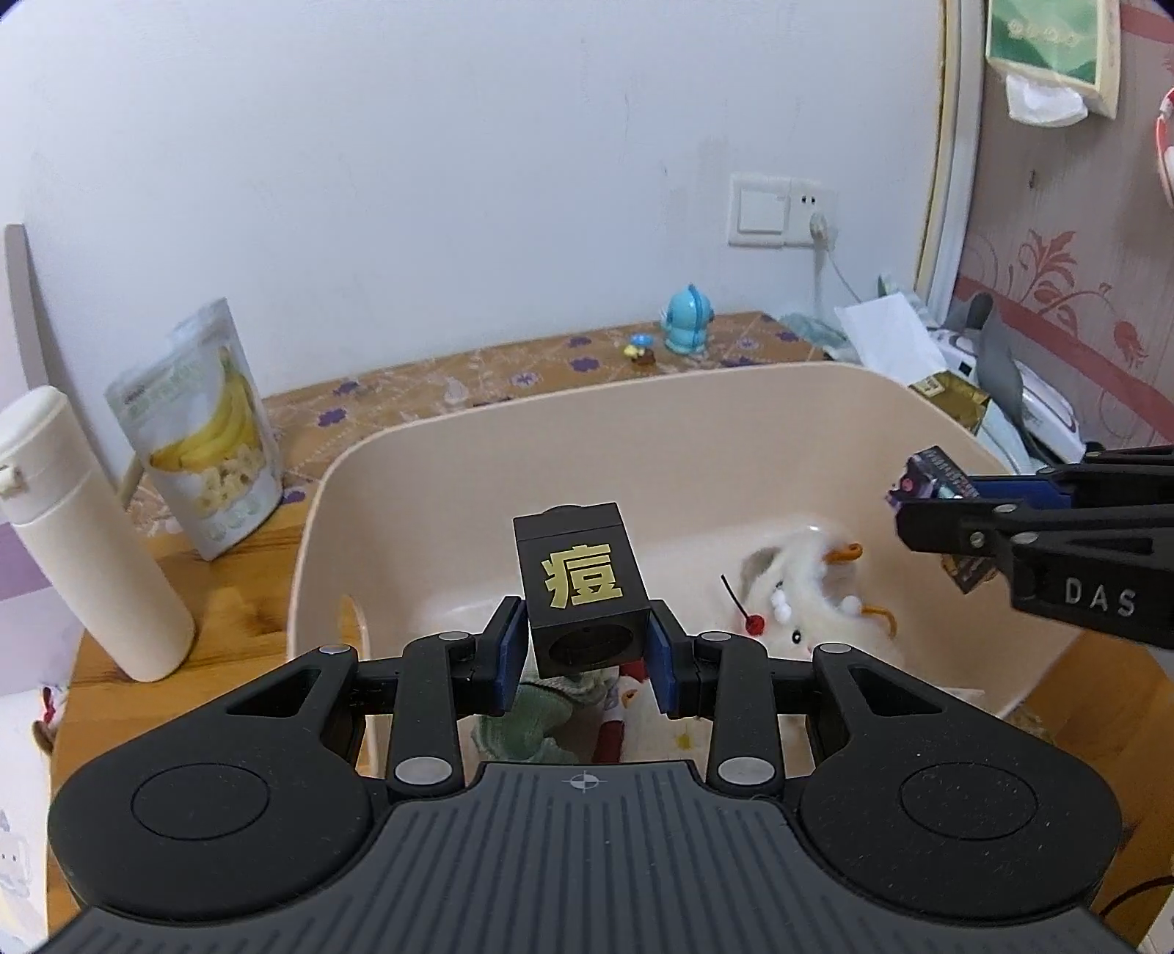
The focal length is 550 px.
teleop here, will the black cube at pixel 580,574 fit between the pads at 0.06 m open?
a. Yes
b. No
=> a
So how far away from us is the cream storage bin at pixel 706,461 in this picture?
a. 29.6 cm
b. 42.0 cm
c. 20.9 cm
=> a
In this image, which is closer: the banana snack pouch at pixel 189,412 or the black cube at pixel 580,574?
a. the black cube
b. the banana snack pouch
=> a
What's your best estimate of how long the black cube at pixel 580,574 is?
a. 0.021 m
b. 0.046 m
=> b
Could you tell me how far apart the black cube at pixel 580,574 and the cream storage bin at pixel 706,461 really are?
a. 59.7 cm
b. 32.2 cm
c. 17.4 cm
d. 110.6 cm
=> c
